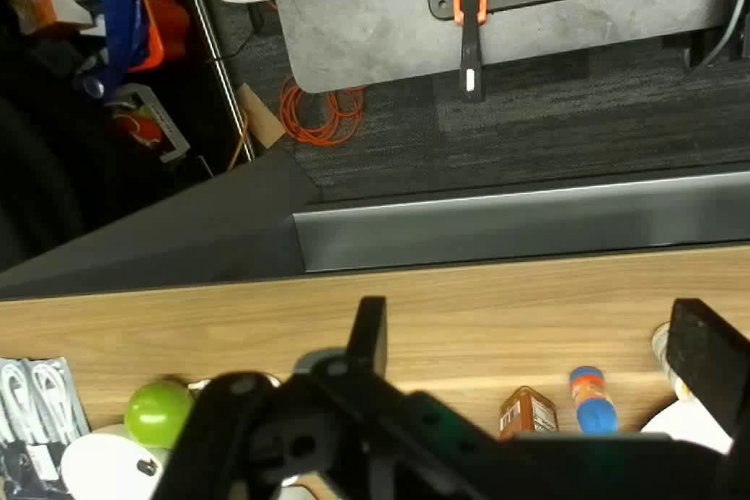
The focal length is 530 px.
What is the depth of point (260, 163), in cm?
138.3
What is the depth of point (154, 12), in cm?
123.6
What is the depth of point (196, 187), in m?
1.072
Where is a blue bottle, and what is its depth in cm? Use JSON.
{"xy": [592, 399], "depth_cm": 46.0}
